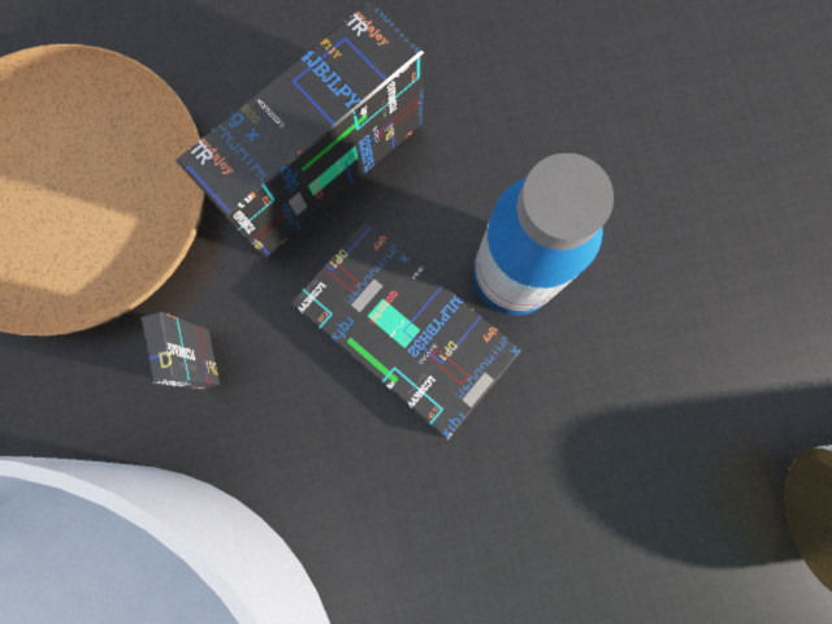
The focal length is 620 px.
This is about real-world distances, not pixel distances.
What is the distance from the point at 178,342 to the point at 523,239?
0.153 meters

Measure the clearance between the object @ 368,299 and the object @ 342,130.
0.024 meters

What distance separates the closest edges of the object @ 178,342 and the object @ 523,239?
0.137 meters

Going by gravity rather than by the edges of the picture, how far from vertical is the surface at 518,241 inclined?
20°

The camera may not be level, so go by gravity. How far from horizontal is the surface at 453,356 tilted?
0°

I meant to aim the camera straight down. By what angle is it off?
9°

